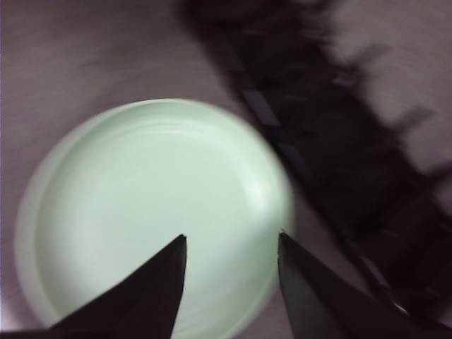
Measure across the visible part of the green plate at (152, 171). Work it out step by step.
True size ≈ 23.3 cm
Edge pixels: (22, 203), (290, 230)
Size in the image = √((290 - 22)² + (230 - 203)²) = 269 px
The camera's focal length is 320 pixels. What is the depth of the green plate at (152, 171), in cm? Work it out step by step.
Distance = focal length · true size / size in the image = 320 · 23.3 / 269 = 27.7 cm
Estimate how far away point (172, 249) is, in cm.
10.7
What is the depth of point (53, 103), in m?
0.28
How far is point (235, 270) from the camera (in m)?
0.28
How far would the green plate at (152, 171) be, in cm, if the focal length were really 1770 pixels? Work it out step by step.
Distance = focal length · true size / size in the image = 1770 · 23.3 / 269 = 153.3 cm
